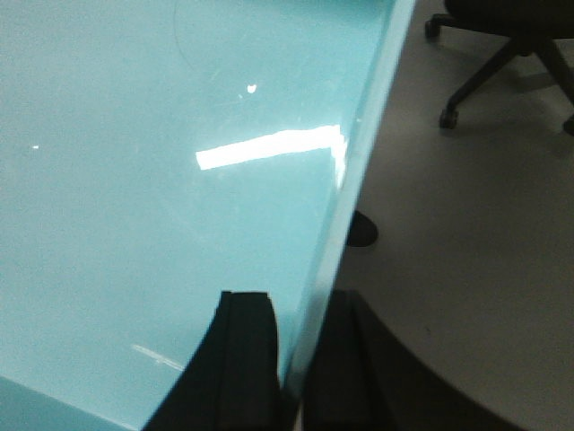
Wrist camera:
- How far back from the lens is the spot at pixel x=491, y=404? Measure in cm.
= 105.6
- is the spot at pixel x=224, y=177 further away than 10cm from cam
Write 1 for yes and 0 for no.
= 1
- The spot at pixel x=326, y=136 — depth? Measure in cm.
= 20.0
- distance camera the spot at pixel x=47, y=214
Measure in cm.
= 21.0
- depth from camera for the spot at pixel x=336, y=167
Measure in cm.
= 20.2
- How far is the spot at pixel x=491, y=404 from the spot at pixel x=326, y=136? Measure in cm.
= 109.9
